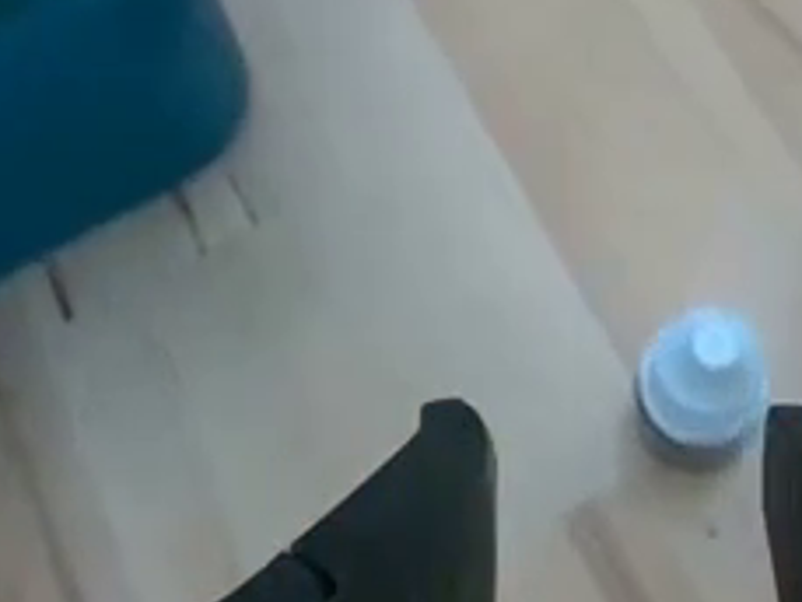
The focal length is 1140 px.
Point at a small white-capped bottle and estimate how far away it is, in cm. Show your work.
Pixel: (702, 383)
Edges: (635, 388), (768, 388)
Span in the image = 768 − 635 = 133 px
Real span ≈ 1.8 cm
Depth = focal length × real span / span in the image = 1140 × 1.8 / 133 = 15.4 cm
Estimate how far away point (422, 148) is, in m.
0.20
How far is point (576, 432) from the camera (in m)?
0.19
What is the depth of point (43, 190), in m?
0.18
